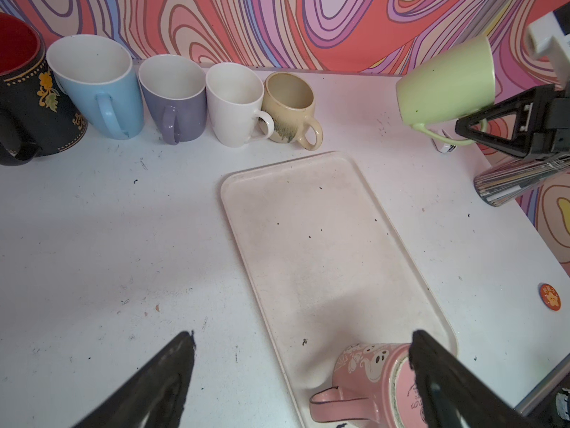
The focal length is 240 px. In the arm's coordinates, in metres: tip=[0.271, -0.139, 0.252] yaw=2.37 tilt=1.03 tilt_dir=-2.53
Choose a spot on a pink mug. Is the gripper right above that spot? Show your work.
Pink mug: pixel (372, 394)
Where the gripper would land: (241, 357)
Offset right in the image ≈ 0.116 m
Offset up in the image ≈ -0.030 m
Image right, in the arm's axes = (cos(yaw), sin(yaw)) = (cos(2.37), sin(2.37)) = (-0.717, 0.697)
Image up, in the arm's axes = (-sin(yaw), cos(yaw)) = (-0.697, -0.717)
Move = offset right * image right + offset up * image up = 0.116 * (-0.717, 0.697) + (-0.030) * (-0.697, -0.717) = (-0.062, 0.102) m
New position = tip + move = (0.271, -0.139) + (-0.062, 0.102) = (0.209, -0.037) m
Distance to move = sqrt((-0.062)^2 + 0.102^2) = 0.119 m
Lined up (within 0.02 m)? 0.119 >= 0.02, so no
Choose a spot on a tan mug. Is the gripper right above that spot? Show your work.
Tan mug: pixel (289, 95)
Where the gripper would land: (241, 357)
Offset right in the image ≈ 0.033 m
Offset up in the image ≈ 0.384 m
Image right, in the arm's axes = (cos(yaw), sin(yaw)) = (cos(2.37), sin(2.37)) = (-0.717, 0.697)
Image up, in the arm's axes = (-sin(yaw), cos(yaw)) = (-0.697, -0.717)
Move = offset right * image right + offset up * image up = 0.033 * (-0.717, 0.697) + 0.384 * (-0.697, -0.717) = (-0.291, -0.252) m
New position = tip + move = (0.271, -0.139) + (-0.291, -0.252) = (-0.020, -0.391) m
Distance to move = sqrt((-0.291)^2 + (-0.252)^2) = 0.385 m
Lined up (within 0.02 m)? 0.385 >= 0.02, so no
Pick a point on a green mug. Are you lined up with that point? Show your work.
Green mug: pixel (446, 90)
Where the gripper would land: (241, 357)
Offset right in the image ≈ 0.190 m
Offset up in the image ≈ 0.259 m
Image right, in the arm's axes = (cos(yaw), sin(yaw)) = (cos(2.37), sin(2.37)) = (-0.717, 0.697)
Image up, in the arm's axes = (-sin(yaw), cos(yaw)) = (-0.697, -0.717)
Move = offset right * image right + offset up * image up = 0.190 * (-0.717, 0.697) + 0.259 * (-0.697, -0.717) = (-0.317, -0.053) m
New position = tip + move = (0.271, -0.139) + (-0.317, -0.053) = (-0.046, -0.192) m
Distance to move = sqrt((-0.317)^2 + (-0.053)^2) = 0.321 m
Lined up (within 0.02 m)? 0.321 >= 0.02, so no
